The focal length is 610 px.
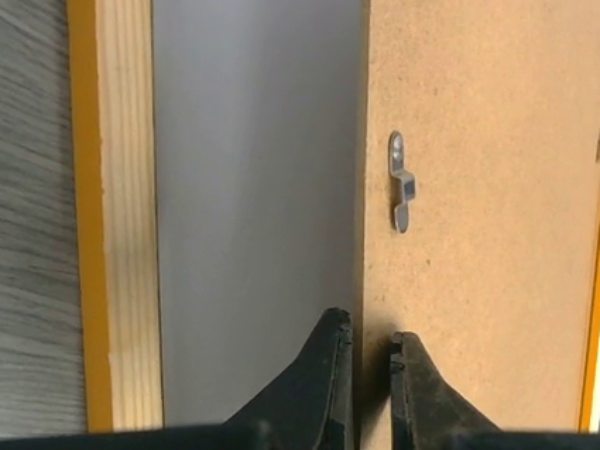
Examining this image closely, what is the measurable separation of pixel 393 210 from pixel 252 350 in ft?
0.336

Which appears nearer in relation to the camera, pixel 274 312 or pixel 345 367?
pixel 345 367

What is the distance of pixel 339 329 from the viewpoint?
136 millimetres

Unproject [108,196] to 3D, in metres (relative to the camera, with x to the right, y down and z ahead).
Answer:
(-0.052, -0.007, 0.179)

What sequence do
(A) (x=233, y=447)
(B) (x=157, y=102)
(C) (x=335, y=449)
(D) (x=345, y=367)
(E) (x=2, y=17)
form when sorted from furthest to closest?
(B) (x=157, y=102) > (E) (x=2, y=17) > (D) (x=345, y=367) > (C) (x=335, y=449) > (A) (x=233, y=447)

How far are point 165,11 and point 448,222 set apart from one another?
10.5cm

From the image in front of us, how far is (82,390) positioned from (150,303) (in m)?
0.032

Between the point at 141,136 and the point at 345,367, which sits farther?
the point at 141,136

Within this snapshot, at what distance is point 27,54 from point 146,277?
67 millimetres

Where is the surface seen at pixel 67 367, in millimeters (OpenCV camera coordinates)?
(-67, 42, 186)

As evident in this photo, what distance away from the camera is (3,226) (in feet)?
0.565

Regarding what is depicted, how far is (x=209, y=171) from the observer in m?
0.208

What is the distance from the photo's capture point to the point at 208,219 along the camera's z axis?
0.686 feet

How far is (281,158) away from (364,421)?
119 mm

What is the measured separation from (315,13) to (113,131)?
0.295ft

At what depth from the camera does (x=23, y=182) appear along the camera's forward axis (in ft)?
0.571

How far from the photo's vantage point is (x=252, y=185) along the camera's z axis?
0.218 m

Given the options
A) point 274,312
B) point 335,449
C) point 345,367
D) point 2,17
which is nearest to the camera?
point 335,449

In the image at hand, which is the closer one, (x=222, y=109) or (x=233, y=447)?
(x=233, y=447)

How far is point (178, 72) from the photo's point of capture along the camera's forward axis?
0.649 feet

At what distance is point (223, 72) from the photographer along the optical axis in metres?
0.207

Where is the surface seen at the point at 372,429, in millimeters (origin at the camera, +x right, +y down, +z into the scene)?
(16, 44, 129)

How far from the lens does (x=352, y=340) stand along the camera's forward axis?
0.129m
